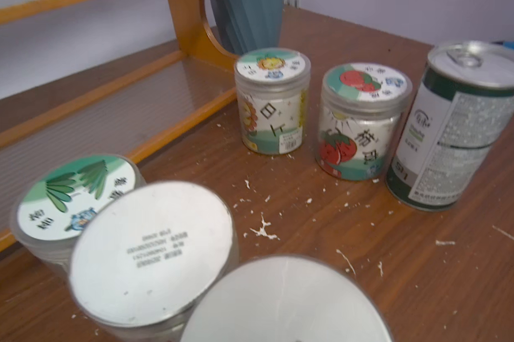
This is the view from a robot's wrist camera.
open gripper how much for the can near <480, 77>? (Unit: inches) Roughly is fine. Leave out the unit.
Answer:
3
what depth is the can near <480, 77> at
(Unit: inches) Roughly is fine. Leave out the unit.
Answer:
8
